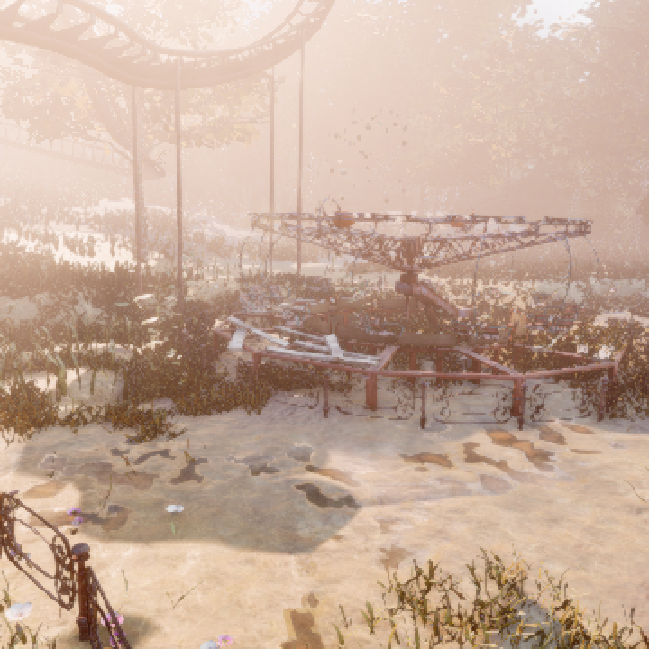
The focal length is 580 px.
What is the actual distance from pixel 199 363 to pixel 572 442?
28.9ft

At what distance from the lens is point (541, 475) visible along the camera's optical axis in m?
9.75

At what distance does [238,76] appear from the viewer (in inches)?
967

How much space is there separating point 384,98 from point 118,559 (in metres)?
69.5

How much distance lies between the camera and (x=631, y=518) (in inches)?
322

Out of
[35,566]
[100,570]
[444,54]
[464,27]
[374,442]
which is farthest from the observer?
[444,54]

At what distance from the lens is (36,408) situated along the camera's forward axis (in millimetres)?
11015

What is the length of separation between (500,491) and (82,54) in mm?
16206

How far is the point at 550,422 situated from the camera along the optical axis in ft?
40.4

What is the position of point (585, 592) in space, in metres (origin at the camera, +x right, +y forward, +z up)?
(2.88, 6.51, -2.97)

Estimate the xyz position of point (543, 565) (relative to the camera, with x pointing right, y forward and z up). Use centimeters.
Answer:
(262, 704, -290)

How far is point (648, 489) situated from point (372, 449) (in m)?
4.35

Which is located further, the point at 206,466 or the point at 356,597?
the point at 206,466

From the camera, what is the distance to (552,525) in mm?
7980

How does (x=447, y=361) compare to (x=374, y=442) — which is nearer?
(x=374, y=442)

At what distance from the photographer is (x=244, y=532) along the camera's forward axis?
7509 millimetres

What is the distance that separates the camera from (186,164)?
68758 millimetres

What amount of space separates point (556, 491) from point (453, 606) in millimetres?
3743

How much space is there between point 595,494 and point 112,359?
1160 centimetres

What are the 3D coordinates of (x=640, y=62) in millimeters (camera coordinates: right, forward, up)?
(32453, 60623, 27000)

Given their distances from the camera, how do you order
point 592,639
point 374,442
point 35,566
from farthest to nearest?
point 374,442 → point 35,566 → point 592,639

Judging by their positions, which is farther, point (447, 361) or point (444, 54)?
point (444, 54)

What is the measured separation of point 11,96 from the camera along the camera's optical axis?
30.6m
